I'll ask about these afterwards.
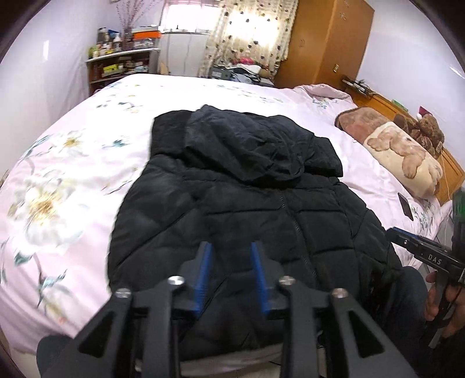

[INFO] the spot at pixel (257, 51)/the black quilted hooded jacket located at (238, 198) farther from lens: The spot at pixel (257, 51).
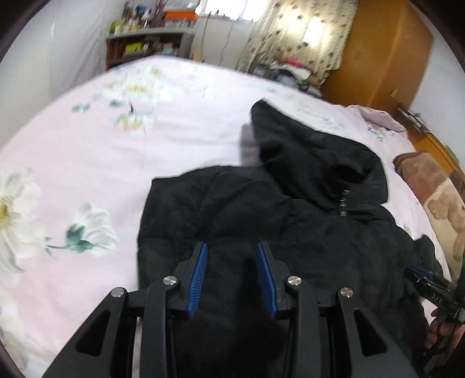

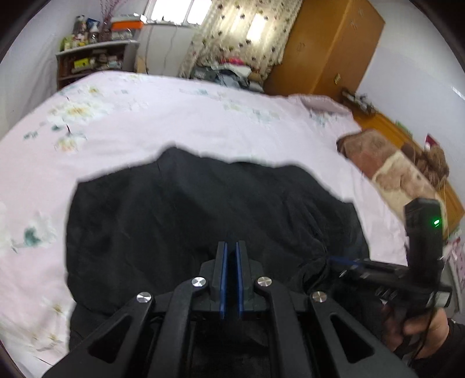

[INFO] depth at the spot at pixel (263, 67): 151 cm.
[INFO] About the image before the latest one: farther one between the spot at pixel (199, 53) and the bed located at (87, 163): The spot at pixel (199, 53).
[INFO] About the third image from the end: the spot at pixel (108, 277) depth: 15 cm.
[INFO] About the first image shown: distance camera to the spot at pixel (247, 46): 150 cm.
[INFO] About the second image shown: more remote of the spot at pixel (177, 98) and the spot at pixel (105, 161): The spot at pixel (177, 98).
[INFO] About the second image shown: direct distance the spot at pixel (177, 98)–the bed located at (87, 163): 25 cm.
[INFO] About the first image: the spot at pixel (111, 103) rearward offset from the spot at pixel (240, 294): 30 cm.
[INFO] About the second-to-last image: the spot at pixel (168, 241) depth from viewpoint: 14 cm.
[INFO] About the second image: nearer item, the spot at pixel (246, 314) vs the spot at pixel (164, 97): The spot at pixel (246, 314).
